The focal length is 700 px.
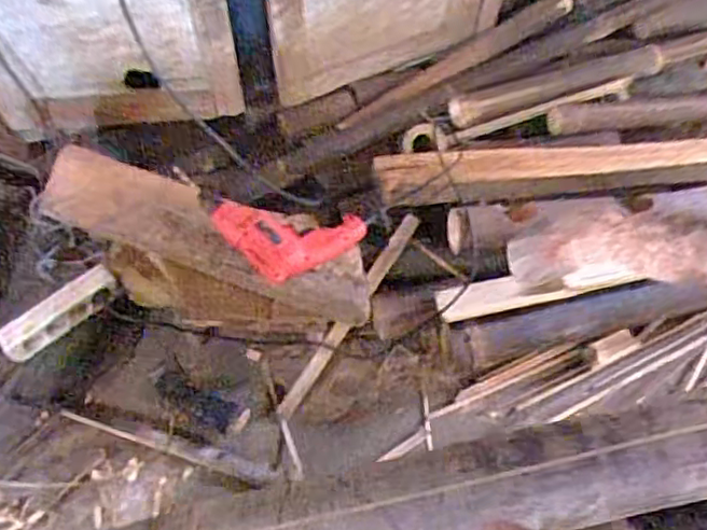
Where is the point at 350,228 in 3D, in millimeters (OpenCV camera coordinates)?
(-4, -57, 1111)

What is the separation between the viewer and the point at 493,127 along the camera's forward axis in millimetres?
1323

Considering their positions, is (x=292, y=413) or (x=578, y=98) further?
(x=578, y=98)

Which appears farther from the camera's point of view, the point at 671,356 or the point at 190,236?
the point at 671,356

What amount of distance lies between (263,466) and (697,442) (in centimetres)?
74.3

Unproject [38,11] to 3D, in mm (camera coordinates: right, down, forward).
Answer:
(-487, -392, 1083)

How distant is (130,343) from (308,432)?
32.5 centimetres

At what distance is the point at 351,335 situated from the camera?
3.770 feet

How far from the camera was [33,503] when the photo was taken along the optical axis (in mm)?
1088

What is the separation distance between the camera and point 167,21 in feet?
3.697

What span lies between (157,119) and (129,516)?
68.9 cm

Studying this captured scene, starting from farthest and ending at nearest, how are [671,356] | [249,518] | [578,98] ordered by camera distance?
[578,98] > [671,356] > [249,518]

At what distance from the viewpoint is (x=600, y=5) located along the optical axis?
1417 mm

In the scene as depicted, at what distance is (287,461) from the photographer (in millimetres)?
1114

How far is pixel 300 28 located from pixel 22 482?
33.51 inches

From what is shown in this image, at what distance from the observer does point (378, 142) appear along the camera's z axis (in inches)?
50.32

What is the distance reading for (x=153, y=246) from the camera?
1.100 meters

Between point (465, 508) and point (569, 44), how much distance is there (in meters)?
1.126

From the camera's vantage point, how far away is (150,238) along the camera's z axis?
1099 millimetres

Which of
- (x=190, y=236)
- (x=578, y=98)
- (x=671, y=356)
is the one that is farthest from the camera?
(x=578, y=98)

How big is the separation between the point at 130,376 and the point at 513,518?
31.69 inches

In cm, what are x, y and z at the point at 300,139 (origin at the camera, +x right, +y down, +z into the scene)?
(-10.1, -23.9, 133.1)
